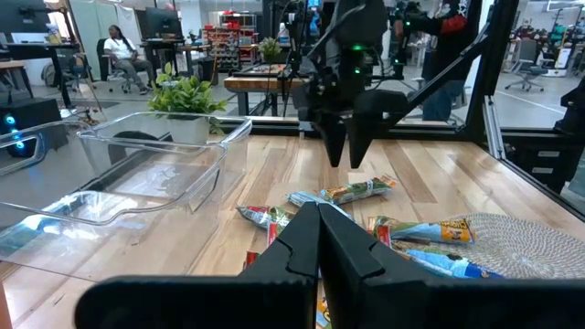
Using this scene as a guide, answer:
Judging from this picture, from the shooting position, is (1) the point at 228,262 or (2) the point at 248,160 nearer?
(1) the point at 228,262

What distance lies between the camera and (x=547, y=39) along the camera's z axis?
12.599ft

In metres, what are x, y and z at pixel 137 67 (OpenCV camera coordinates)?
(-2.254, -1.434, 4.204)

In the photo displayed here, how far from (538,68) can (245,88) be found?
4383 mm

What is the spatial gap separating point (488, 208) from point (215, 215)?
0.405 meters

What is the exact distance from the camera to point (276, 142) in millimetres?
720

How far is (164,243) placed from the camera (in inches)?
14.33

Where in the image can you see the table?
(290, 174)

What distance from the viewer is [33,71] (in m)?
3.596

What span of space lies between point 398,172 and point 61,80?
4.494 m

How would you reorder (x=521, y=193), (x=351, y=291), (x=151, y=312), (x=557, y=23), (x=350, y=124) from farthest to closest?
(x=557, y=23) → (x=521, y=193) → (x=350, y=124) → (x=351, y=291) → (x=151, y=312)

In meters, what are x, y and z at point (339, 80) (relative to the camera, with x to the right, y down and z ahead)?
(0.061, -0.118, 0.403)

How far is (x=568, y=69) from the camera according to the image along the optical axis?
3833 mm

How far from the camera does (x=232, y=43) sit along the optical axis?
385.2 cm

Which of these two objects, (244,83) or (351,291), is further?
(244,83)

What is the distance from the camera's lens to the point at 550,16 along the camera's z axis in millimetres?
3776

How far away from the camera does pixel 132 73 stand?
13.850ft

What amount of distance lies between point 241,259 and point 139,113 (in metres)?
0.407
